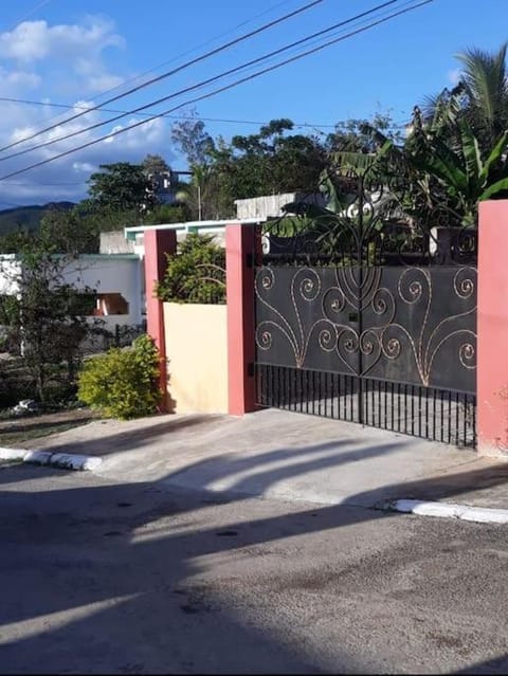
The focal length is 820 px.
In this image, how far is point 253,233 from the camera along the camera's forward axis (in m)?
11.8

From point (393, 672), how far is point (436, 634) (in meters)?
0.63

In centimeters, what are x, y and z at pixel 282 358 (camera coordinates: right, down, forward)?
(40, 29, 1163)

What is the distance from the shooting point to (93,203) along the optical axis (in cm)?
5669

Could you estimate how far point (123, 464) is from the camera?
10.5 m

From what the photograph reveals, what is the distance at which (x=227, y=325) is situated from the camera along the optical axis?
12219 millimetres

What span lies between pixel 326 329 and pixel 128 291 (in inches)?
791

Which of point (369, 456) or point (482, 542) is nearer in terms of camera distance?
point (482, 542)

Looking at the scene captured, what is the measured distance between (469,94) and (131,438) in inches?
488

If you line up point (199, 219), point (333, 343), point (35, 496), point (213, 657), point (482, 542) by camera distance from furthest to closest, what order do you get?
point (199, 219) > point (333, 343) > point (35, 496) > point (482, 542) > point (213, 657)

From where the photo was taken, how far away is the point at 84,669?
13.6ft

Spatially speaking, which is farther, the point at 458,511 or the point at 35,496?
the point at 35,496

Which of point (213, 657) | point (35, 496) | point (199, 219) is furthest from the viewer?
point (199, 219)

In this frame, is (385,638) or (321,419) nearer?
(385,638)

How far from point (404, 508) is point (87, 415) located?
8283 millimetres

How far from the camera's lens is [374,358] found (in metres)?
10.2

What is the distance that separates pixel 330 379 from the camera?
1212 centimetres

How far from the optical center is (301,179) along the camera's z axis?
3706 centimetres

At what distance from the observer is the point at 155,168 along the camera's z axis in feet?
200

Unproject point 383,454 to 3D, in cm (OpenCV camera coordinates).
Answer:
(148, 133, 934)

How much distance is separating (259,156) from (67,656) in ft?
120

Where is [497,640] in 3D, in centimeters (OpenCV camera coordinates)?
(140, 173, 469)

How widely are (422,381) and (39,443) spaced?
6.07m
